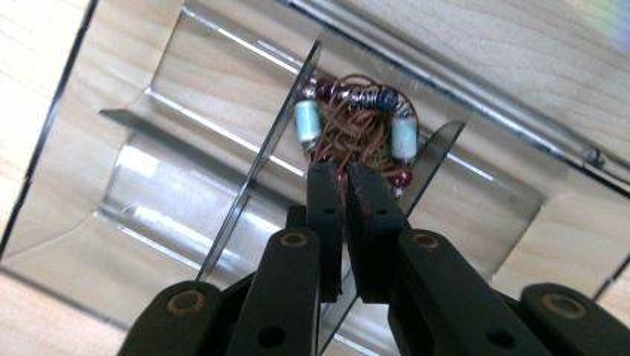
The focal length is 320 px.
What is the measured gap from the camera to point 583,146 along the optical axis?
140 mm

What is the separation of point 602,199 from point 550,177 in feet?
0.086

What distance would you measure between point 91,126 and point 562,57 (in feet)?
0.682

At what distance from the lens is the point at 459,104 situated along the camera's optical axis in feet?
0.453

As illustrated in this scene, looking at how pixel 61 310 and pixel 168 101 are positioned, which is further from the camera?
pixel 61 310

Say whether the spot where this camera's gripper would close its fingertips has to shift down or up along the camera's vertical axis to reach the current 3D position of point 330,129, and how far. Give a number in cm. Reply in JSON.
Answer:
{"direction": "up", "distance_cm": 2.5}

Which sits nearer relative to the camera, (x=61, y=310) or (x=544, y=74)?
(x=544, y=74)

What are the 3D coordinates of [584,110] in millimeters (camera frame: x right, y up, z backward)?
(115, 29, -137)

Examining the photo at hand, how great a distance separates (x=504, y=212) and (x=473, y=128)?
0.042 meters

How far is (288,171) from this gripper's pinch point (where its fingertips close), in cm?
4.2

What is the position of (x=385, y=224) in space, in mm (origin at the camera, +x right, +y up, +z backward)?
(17, -11, -76)

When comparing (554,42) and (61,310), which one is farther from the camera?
(61,310)

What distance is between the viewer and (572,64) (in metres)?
0.133

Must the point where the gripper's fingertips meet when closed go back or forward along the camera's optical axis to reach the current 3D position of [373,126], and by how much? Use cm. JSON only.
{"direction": "forward", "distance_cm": 2.3}

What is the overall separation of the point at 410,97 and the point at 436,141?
0.073 feet

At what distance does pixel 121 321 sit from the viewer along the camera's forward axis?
165mm

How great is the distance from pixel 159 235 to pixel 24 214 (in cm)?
6.7

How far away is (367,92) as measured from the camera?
135 millimetres

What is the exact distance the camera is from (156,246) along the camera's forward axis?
0.516 ft

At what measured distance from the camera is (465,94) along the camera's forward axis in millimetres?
137

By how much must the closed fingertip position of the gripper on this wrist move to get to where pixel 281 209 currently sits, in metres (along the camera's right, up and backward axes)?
(-0.024, -0.008, -0.039)

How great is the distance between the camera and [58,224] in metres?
0.157

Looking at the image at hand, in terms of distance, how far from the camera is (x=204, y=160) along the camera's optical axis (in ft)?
0.486

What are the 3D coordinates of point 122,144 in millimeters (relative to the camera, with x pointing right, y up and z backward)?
(-89, 15, -149)

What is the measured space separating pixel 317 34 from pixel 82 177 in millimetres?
127
